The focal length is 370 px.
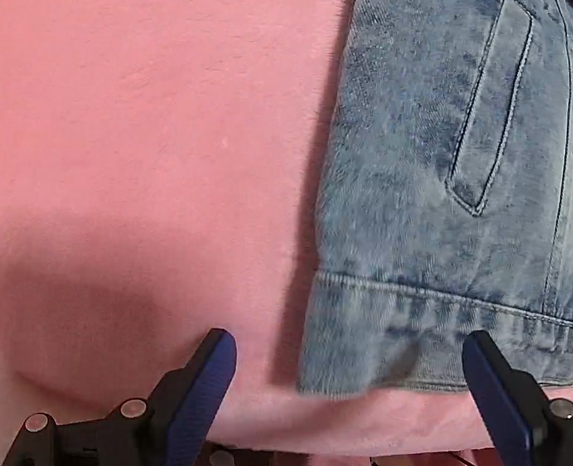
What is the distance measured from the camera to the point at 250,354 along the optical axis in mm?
136

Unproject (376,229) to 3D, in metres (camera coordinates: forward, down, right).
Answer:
(0.138, -0.001, 0.034)

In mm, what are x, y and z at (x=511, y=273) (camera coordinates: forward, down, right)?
(153, 20, 107)

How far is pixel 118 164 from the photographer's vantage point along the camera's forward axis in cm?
12.3

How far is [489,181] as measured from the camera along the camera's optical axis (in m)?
0.150

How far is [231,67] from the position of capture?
130 mm

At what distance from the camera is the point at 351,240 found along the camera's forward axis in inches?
5.33

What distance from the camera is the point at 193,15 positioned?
0.409ft

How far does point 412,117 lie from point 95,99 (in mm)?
127

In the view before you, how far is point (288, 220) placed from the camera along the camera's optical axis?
0.448ft

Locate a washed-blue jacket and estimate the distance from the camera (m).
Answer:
(517, 188), 0.154 m

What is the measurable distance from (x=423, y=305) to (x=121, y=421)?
119mm

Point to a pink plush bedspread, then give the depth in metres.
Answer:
(119,91), 0.121 metres

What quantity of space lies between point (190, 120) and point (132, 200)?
0.115ft

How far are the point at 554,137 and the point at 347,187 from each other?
5.01 inches

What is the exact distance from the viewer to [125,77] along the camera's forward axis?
0.121 metres
